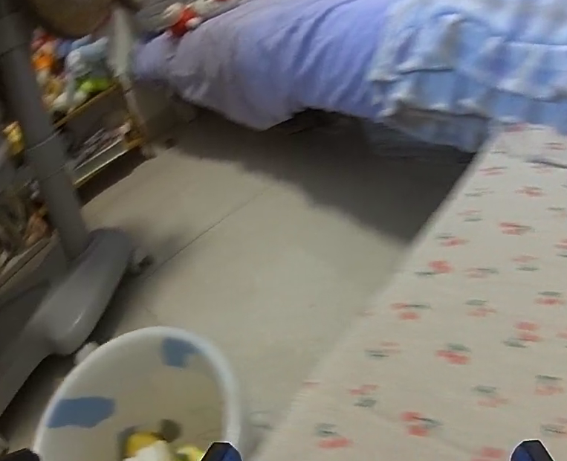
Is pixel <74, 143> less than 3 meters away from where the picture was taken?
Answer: Yes.
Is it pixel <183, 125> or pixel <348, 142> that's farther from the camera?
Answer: Pixel <183, 125>.
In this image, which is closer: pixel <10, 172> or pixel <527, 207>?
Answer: Pixel <527, 207>.
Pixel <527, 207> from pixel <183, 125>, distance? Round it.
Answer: 1.7 meters.
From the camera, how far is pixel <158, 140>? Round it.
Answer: 1.8 meters.
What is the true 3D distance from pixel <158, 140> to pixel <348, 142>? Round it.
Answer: 0.9 meters.
